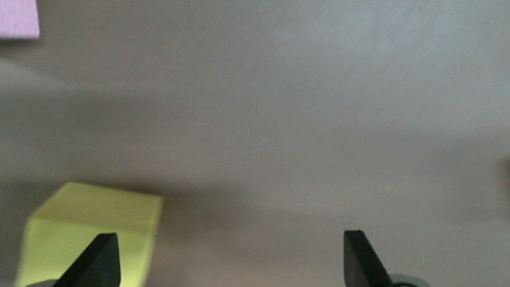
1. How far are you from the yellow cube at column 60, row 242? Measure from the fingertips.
Distance from the fingertips to the yellow cube at column 60, row 242: 104 millimetres.
